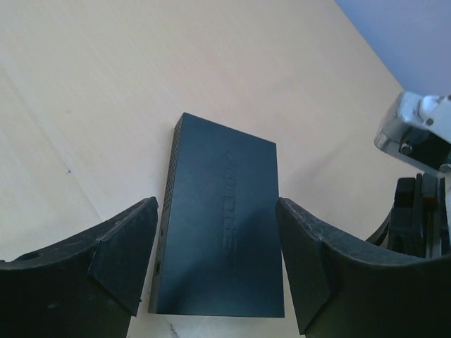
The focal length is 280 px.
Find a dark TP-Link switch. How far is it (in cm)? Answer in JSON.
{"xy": [218, 265], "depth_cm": 19.9}
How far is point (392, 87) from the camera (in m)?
0.526
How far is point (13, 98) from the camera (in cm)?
20.4
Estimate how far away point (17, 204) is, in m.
0.179
